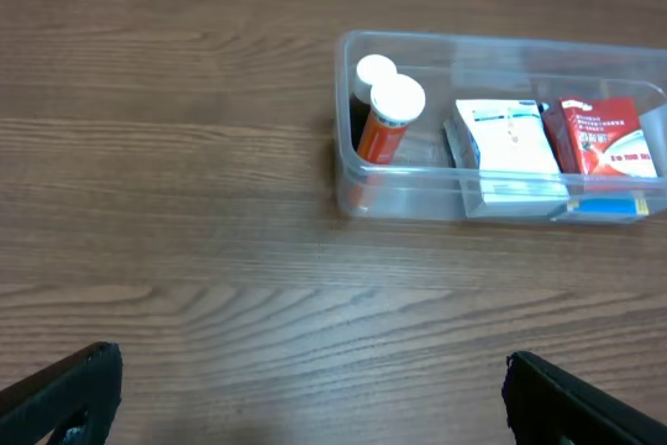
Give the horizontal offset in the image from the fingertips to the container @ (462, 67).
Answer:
0.132 metres right
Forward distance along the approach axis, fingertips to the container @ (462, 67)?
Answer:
About 0.306 metres
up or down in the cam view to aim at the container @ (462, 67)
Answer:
Up
